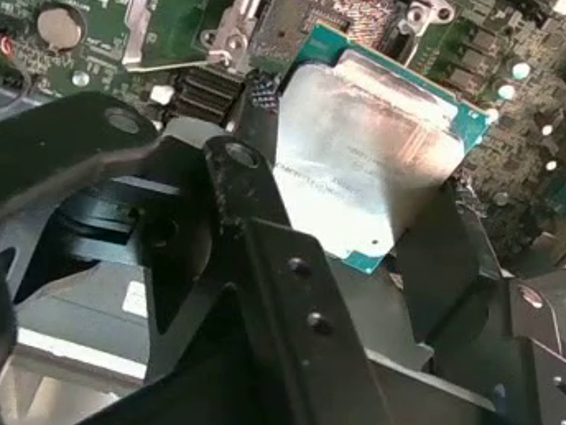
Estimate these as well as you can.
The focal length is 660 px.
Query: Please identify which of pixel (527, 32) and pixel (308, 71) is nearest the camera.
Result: The closer one is pixel (308, 71).
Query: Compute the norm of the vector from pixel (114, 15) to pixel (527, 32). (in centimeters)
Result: Estimated: 19.3 cm.
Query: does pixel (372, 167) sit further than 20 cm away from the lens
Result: No.
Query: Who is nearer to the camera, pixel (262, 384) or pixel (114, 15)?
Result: Pixel (262, 384) is closest.
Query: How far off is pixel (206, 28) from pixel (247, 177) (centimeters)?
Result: I'd say 21.6 cm.
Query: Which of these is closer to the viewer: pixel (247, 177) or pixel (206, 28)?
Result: Pixel (247, 177) is closer to the camera.
